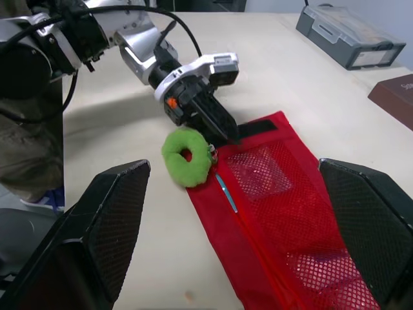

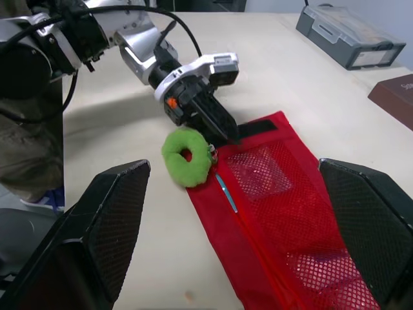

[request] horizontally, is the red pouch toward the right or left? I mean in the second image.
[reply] Right.
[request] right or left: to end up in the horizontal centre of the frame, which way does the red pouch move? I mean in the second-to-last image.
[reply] Left.
